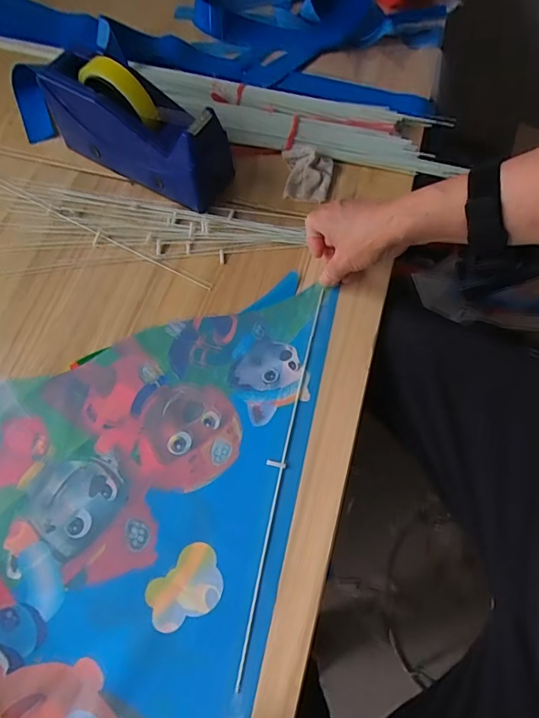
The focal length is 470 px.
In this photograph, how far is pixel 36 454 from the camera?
0.43m

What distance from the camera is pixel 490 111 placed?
874 mm

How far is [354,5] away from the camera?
623 mm

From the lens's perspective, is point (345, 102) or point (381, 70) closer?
point (345, 102)

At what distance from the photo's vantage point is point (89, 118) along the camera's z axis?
1.647ft

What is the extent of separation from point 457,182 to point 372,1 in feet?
1.49

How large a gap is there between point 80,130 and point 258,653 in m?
0.55

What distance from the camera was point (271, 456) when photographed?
0.43 meters

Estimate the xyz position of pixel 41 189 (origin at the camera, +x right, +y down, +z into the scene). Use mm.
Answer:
(-263, -196, 546)

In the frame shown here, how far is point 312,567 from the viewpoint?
1.366 feet

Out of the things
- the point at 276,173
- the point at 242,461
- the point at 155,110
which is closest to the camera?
the point at 242,461

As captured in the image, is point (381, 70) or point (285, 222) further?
point (381, 70)

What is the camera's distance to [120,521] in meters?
0.41

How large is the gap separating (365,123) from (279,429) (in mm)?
378

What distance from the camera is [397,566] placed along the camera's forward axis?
0.85 meters

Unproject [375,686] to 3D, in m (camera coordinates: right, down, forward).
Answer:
(0.174, 0.538, 0.779)

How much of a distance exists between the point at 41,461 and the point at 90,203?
0.29 metres

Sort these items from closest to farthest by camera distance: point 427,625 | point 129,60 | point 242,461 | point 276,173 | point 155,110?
point 242,461 < point 155,110 < point 276,173 < point 129,60 < point 427,625

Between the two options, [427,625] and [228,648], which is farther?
[427,625]

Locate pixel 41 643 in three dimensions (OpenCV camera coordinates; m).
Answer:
(-0.179, 0.223, 0.373)

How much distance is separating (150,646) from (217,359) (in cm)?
24.7

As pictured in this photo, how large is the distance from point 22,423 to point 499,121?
3.194 ft

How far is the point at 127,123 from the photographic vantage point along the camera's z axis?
480mm
